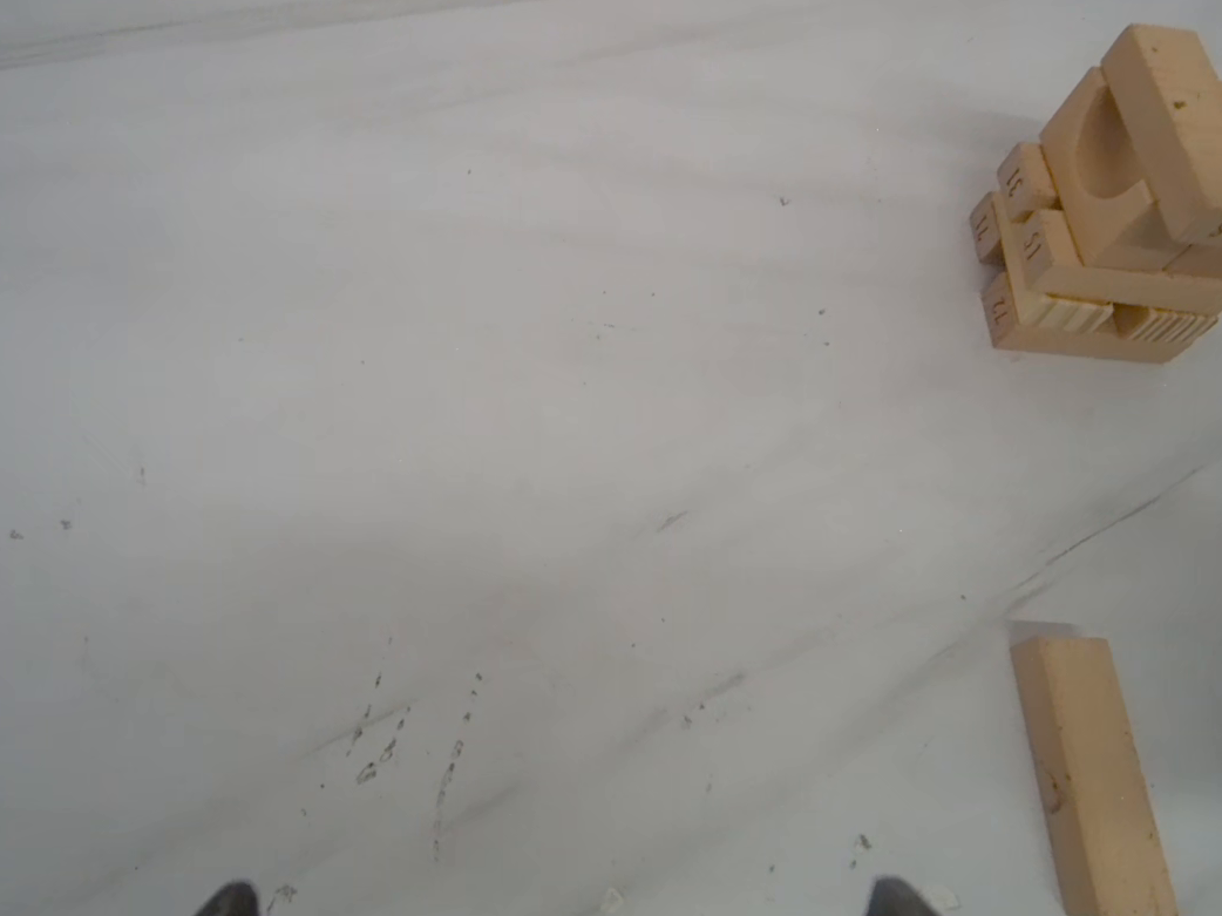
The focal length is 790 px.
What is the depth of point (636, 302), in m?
0.300
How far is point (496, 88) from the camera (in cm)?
33.5
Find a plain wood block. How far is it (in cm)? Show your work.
Position in the image: (1106, 845)
Edges: (1042, 793), (1141, 769)
Size in pixels = √((1141 − 1042)² + (793 − 769)²) = 102 px
Actual size ≈ 2.9 cm
Depth = focal length × actual size / size in pixels = 790 × 2.9 / 102 = 22.5 cm
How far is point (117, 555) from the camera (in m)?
0.237
